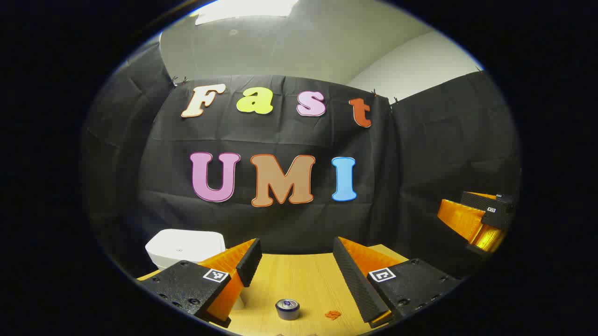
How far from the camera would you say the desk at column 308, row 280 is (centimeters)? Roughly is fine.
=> 42
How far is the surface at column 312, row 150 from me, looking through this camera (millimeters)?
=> 787
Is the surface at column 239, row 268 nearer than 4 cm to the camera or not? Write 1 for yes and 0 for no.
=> 0
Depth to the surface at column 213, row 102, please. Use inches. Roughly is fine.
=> 29
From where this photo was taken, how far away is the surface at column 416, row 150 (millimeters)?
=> 662
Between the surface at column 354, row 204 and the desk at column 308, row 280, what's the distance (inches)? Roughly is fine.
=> 20
